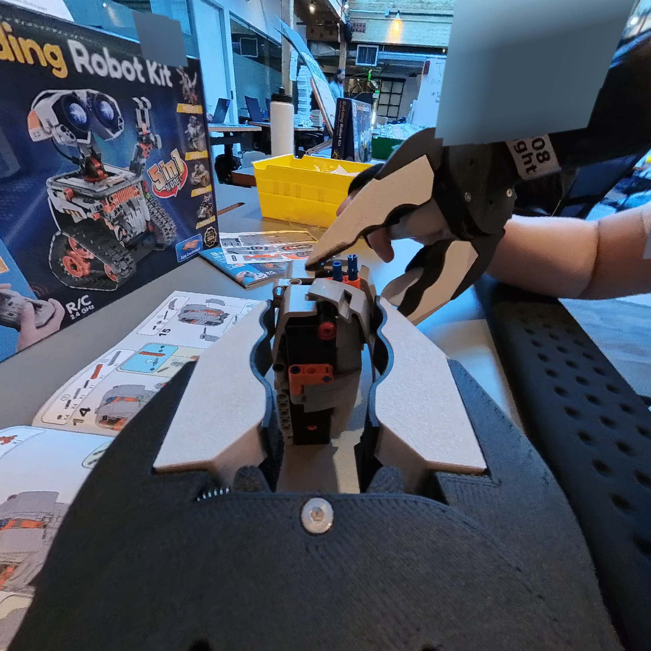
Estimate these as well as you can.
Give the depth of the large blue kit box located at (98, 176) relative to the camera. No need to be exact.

25 cm

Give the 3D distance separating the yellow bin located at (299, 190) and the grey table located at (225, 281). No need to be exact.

28 cm

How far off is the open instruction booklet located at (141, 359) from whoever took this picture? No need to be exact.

23 cm

